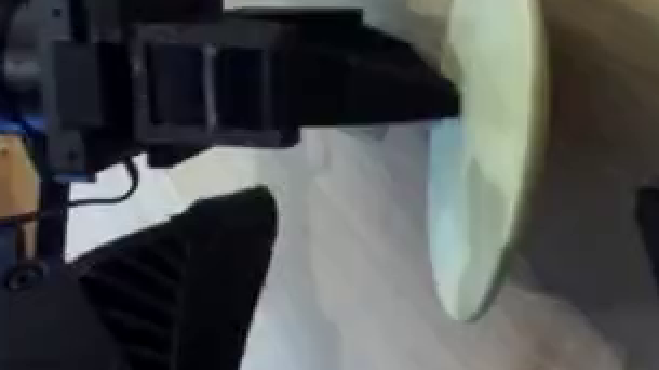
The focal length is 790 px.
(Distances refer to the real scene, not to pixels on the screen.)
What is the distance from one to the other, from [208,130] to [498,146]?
0.322ft

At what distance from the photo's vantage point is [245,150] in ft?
1.44

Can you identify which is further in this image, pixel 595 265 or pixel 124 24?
pixel 124 24

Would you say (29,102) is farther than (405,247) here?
No

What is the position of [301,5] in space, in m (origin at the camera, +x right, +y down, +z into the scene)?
(-0.013, -0.085, 0.378)

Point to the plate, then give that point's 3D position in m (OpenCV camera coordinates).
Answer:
[487, 122], at (0.044, -0.017, 0.214)

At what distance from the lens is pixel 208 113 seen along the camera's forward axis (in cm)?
25.5

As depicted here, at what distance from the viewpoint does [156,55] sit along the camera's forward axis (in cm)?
25.4

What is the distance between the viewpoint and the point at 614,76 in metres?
0.22

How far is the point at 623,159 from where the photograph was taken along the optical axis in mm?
219

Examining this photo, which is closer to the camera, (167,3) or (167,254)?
(167,254)

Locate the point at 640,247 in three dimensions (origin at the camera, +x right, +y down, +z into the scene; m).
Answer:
(0.088, 0.018, 0.215)

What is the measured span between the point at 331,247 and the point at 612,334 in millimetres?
163

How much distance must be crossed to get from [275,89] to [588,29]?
0.317 feet

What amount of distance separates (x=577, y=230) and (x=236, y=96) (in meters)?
0.11

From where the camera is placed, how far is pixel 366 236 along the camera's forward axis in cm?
34.0

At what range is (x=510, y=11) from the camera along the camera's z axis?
0.636 feet

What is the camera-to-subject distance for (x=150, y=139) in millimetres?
267
